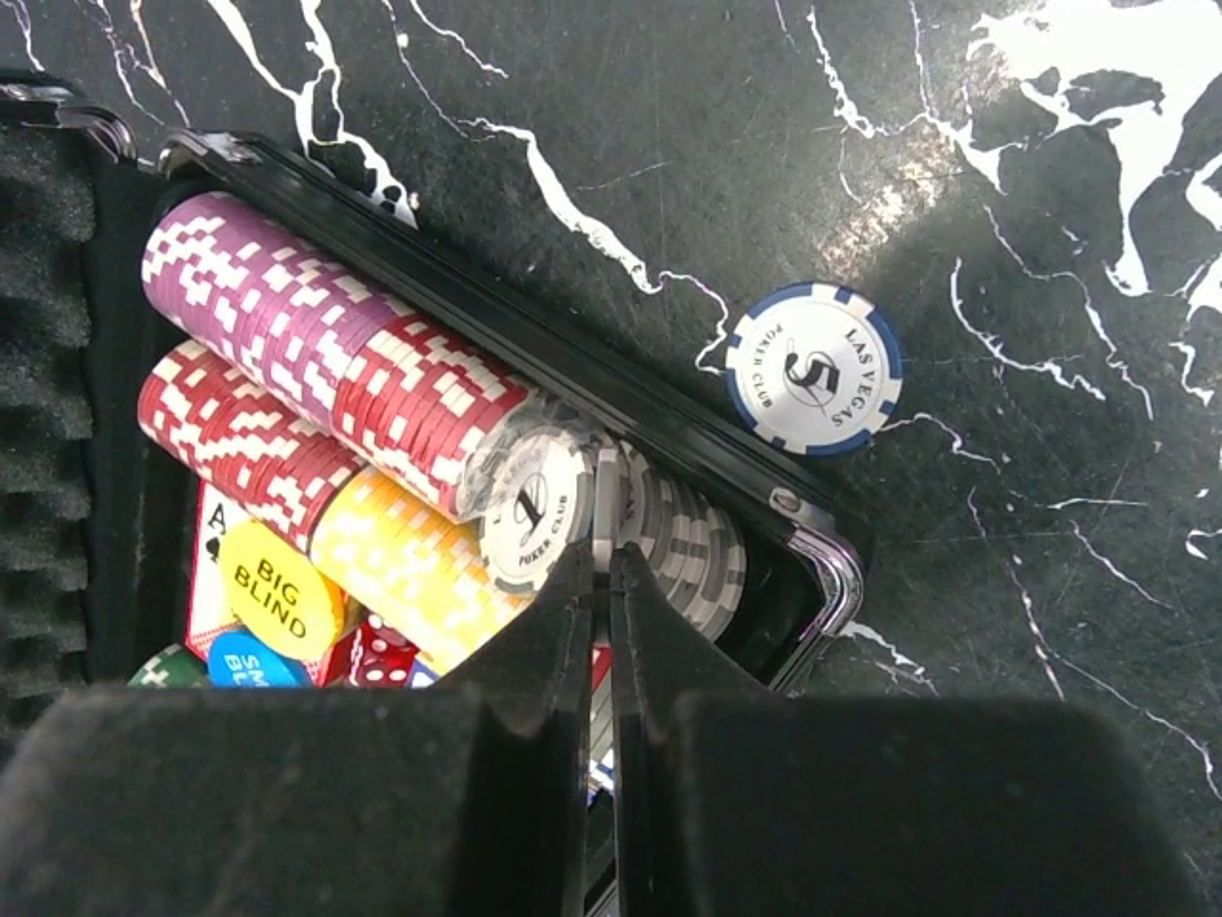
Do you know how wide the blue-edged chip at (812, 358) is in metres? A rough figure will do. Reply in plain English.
Maybe 0.04 m.

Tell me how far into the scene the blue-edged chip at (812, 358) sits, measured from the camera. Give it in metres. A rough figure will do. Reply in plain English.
About 0.17 m.

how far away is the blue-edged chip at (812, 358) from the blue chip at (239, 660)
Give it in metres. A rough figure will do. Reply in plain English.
Looks like 0.22 m.

